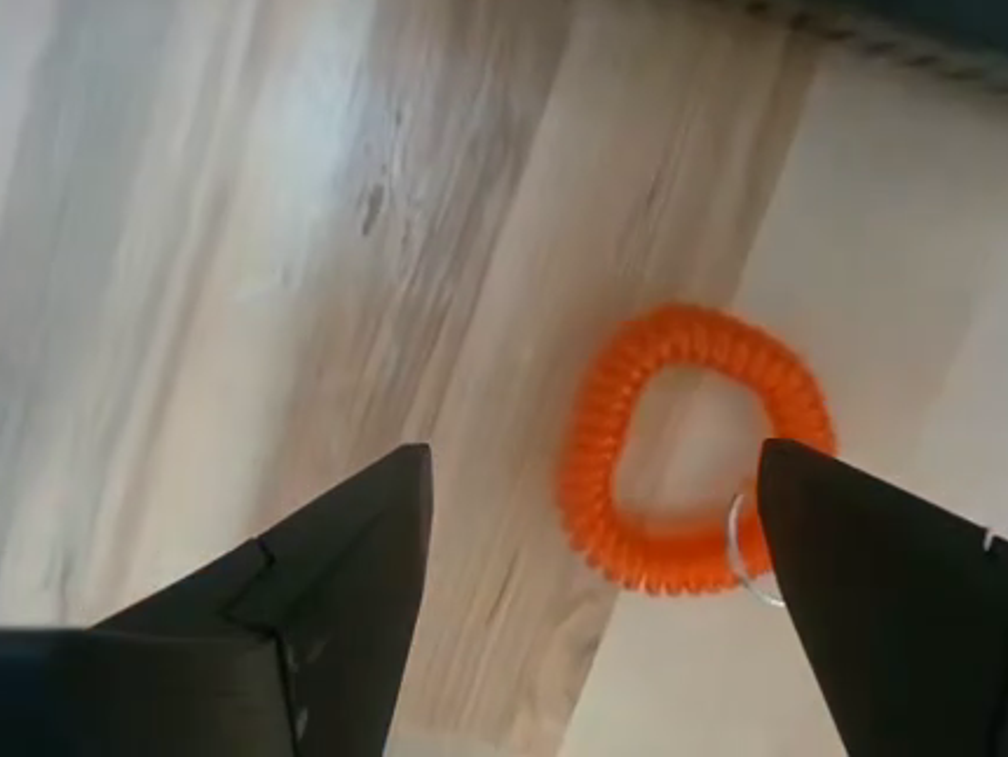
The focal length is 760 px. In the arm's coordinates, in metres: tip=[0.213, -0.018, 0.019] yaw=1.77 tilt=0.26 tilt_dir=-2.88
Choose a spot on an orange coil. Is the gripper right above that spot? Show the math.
Orange coil: at (659, 561)
Where the gripper would land: (595, 432)
Error right in the image: about 0.012 m
Error up in the image: about -0.025 m
Image right, in the arm's axes = (cos(yaw), sin(yaw)) = (cos(1.77), sin(1.77)) = (-0.198, 0.980)
Image up, in the arm's axes = (-sin(yaw), cos(yaw)) = (-0.980, -0.198)
Move = error right * image right + error up * image up = 0.012 * (-0.198, 0.980) + (-0.025) * (-0.980, -0.198) = (0.022, 0.017) m
New position = tip + move = (0.213, -0.018) + (0.022, 0.017) = (0.235, -0.001) m
Distance to move = sqrt(0.022^2 + 0.017^2) = 0.028 m
Lined up (within 0.02 m)? 0.028 >= 0.02, so no
